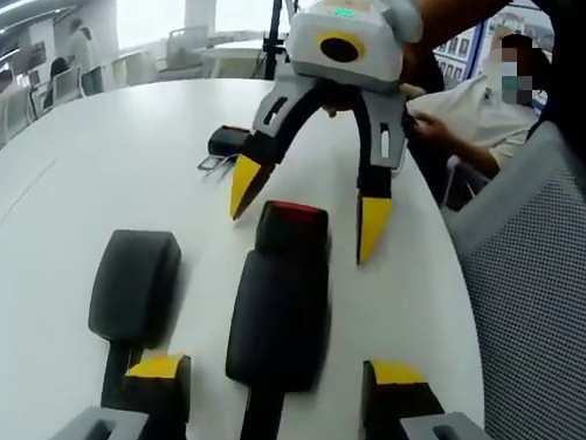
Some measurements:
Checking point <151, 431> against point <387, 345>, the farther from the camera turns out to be point <387, 345>.
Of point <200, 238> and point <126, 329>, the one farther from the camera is point <200, 238>.
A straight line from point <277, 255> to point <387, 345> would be 9.3 cm long.
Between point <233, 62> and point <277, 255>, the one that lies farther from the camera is point <233, 62>.
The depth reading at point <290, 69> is 17.6 cm.
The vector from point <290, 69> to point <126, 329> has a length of 21.4 cm.
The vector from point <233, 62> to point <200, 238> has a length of 221.2 cm.
